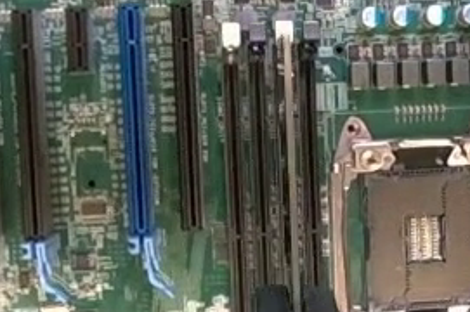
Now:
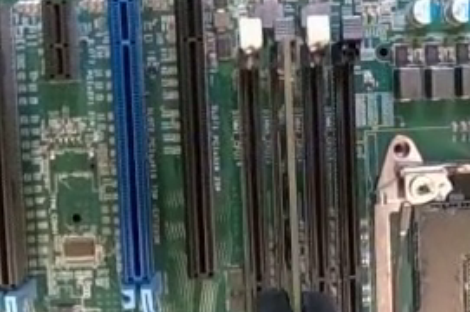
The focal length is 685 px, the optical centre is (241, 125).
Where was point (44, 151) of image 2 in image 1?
[65, 130]
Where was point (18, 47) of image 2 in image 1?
[45, 46]
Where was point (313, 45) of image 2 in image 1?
[281, 44]
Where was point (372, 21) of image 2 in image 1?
[329, 25]
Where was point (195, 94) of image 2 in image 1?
[187, 84]
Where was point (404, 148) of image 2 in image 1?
[356, 127]
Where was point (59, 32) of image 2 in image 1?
[79, 33]
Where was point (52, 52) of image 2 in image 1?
[73, 50]
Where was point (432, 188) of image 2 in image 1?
[379, 159]
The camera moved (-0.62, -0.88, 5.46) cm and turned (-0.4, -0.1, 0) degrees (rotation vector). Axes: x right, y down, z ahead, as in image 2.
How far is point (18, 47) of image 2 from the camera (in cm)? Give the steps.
Same point in image 1: (45, 46)
Lens distortion: small
Without the rotation = (45, 46) rotated by (0.4, 0.1, 0) degrees = (46, 41)
Shift in x = 46 - 18 = 28 px
Pixels from centre = 46 - 241 = -195 px
Depth = (focal length * move right - pixels from centre * move ahead) / shift = (685 * (-0.62) - (-195) * 5.46) / 28 = (-424.7 - (-1064.7)) / 28 = 640 / 28 = 22.9 cm
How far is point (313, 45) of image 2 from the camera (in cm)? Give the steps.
Same point in image 1: (281, 44)
Lens distortion: small
Without the rotation = (281, 44) rotated by (0.4, 0.1, 0) degrees = (282, 39)
Shift in x = 282 - 313 = -31 px
Pixels from centre = 282 - 241 = 41 px
Depth = (focal length * move right - pixels from centre * move ahead) / shift = (685 * (-0.62) - 41 * 5.46) / (-31) = (-424.7 - 223.86) / (-31) = -648.56 / (-31) = 20.9 cm
